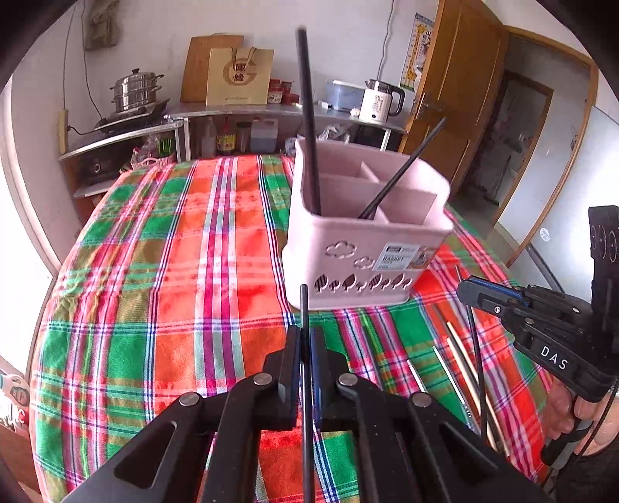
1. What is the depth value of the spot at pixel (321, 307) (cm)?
24.5cm.
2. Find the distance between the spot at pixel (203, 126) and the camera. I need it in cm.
105.8cm.
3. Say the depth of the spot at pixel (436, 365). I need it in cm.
21.4cm.
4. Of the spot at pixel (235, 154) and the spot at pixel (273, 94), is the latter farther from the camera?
No.
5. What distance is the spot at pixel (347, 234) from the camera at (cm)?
17.9cm.
